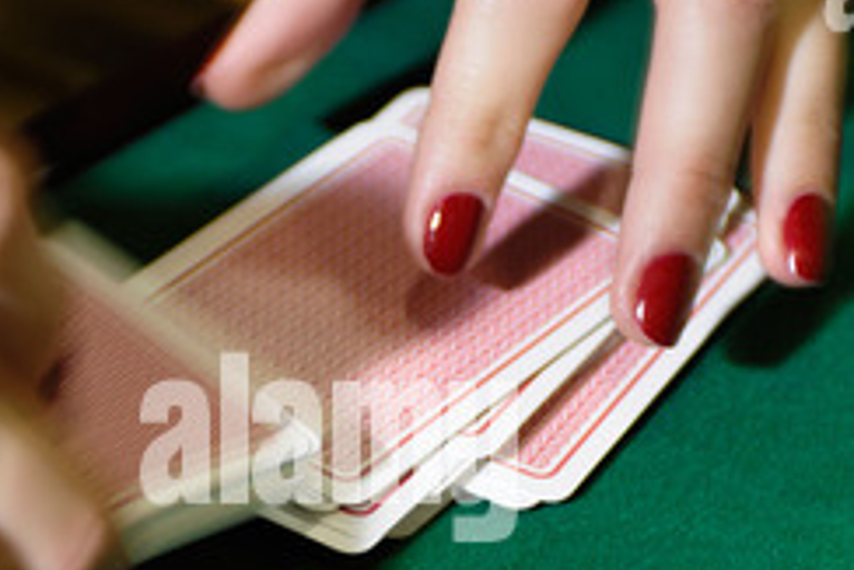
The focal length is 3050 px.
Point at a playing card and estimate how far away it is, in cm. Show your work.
Location: (379, 309)
Opposite edges: (141, 298), (607, 312)
Size in pixels = √((607 - 141)² + (312 - 298)²) = 466 px
True size ≈ 7.6 cm
Depth = focal length · true size / size in pixels = 3050 · 7.6 / 466 = 49.7 cm
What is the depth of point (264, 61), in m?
0.520
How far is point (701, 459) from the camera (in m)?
0.469
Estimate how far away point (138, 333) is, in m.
0.475
